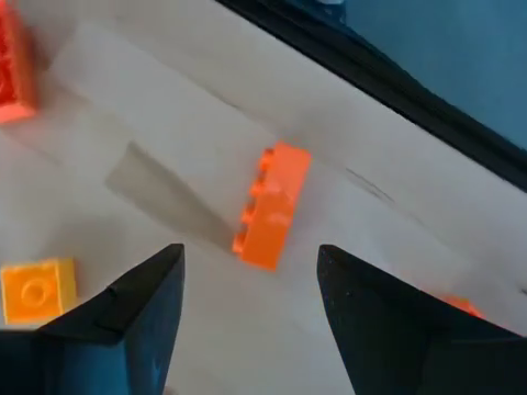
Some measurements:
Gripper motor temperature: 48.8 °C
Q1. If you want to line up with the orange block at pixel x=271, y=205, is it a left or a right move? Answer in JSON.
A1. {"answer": "right"}

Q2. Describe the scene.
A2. A gripper with two dark fingers is over a pale surface with a few small toy bricks on it. An orange brick with studs lies near the middle, and others are near the left and right edges. A blue area with a dark border fills the upper right corner.

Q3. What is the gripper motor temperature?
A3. The gripper motor temperature is 48.8 °C.

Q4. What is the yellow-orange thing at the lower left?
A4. It looks like a small toy building brick with a round stud.

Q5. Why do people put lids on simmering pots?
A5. A lid traps heat and steam, so food cooks faster and less water boils away.

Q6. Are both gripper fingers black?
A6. Yes, both are black.

